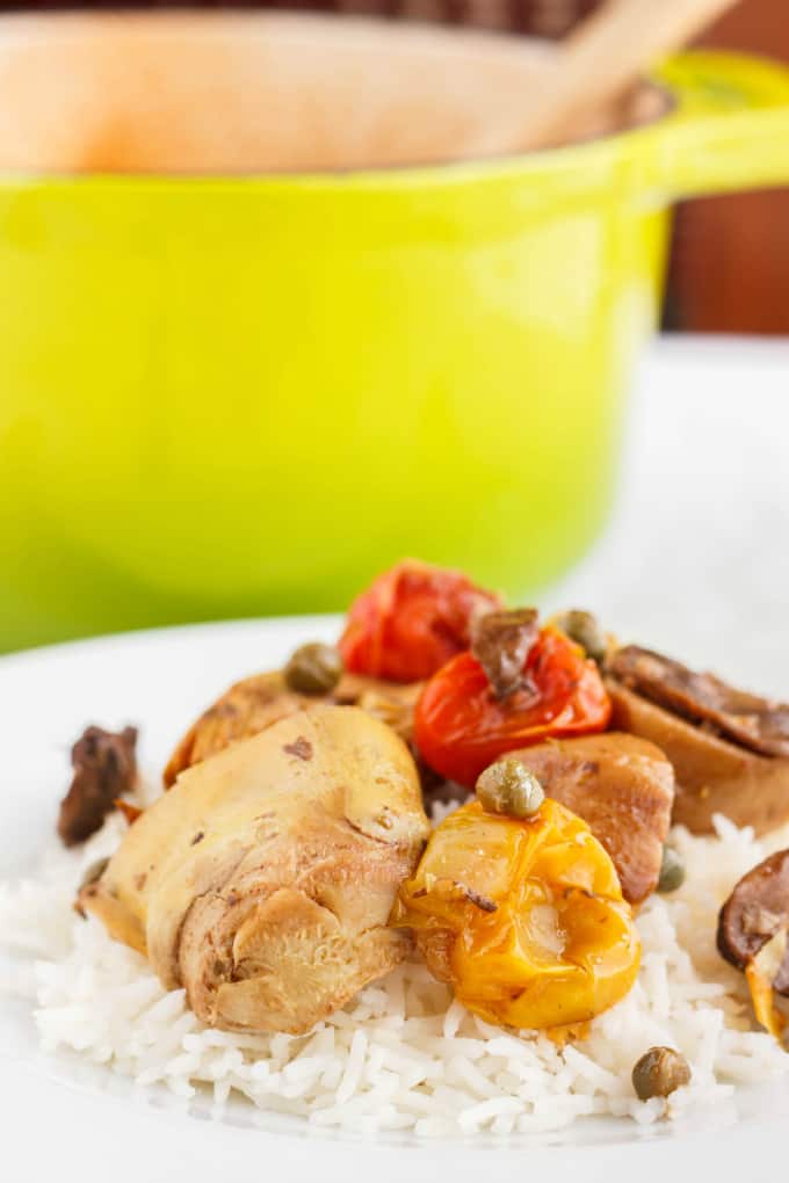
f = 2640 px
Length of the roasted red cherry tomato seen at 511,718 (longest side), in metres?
~0.025 m.
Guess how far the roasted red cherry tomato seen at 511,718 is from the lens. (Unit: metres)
~0.348 m.
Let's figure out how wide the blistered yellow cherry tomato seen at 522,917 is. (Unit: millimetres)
~25 mm.
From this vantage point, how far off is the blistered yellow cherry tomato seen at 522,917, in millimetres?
~316 mm.
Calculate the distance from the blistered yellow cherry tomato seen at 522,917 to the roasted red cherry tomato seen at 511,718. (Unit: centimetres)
~3.9 cm.
